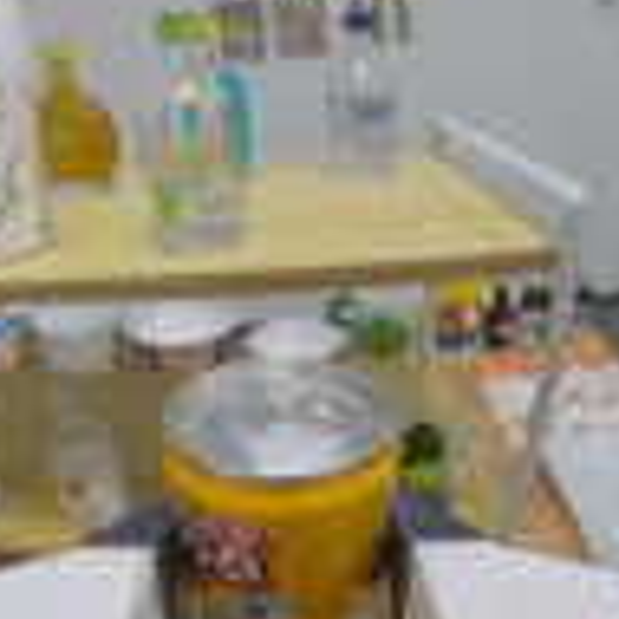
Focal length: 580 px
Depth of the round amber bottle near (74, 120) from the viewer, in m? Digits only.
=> 0.299
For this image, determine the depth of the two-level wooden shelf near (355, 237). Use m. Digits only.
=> 0.237
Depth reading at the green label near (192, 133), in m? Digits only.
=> 0.204
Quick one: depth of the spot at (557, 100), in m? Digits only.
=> 1.964
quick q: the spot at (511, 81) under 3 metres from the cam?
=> yes
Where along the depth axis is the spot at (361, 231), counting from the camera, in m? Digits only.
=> 0.242
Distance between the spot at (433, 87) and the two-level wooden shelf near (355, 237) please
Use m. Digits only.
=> 1.892
